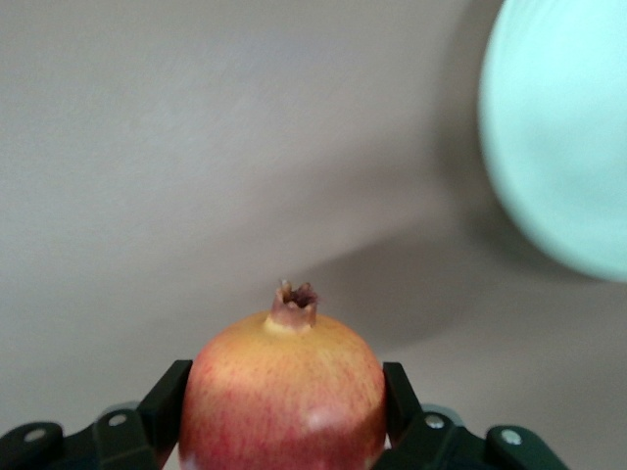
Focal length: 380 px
Tell me the distance from the viewpoint to the round red fruit at (282, 391). [mm] Roughly is fine. Answer: I'd say 110 millimetres.
Determine whether the point at (410, 341) is positioned at a distance of less than 100 millimetres from the camera. Reply YES or NO. Answer: NO
I want to know how far the point at (328, 30) is from the camera. [mm] Roughly is fine. Answer: Approximately 226 millimetres.
What's the depth of the mint green plate at (568, 147) in this frame? [mm] Roughly is fine. Answer: It's 232 millimetres away.
Let me know the depth of the point at (576, 158). [mm] Roughly is fine. Answer: I'd say 234 millimetres.
